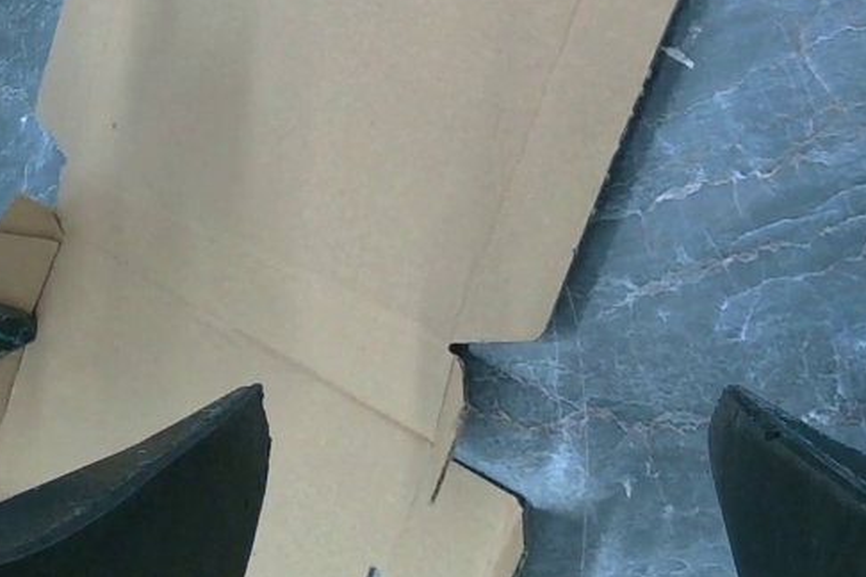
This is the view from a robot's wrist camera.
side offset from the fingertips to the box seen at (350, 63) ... 4.4 centimeters left.
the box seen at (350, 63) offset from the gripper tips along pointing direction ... 13.3 centimeters.
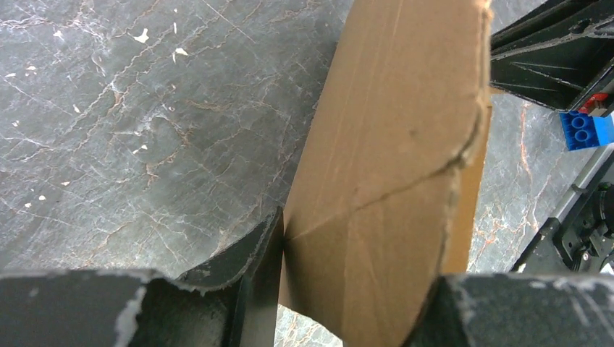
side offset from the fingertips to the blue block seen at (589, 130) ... 32.9 centimeters right.
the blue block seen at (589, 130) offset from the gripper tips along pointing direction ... 18.8 centimeters.
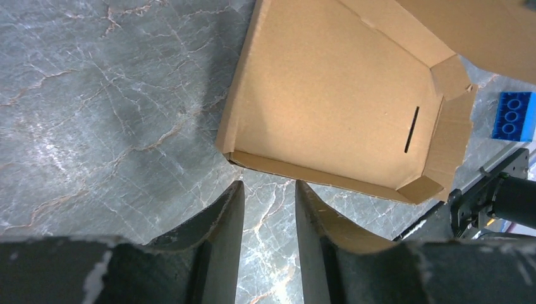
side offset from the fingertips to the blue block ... 32.3 centimeters right.
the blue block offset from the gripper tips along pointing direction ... 17.0 centimeters.
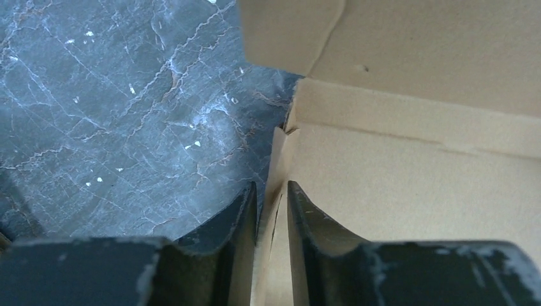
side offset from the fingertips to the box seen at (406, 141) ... 7.5 centimeters right.
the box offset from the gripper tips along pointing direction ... 2.1 centimeters.
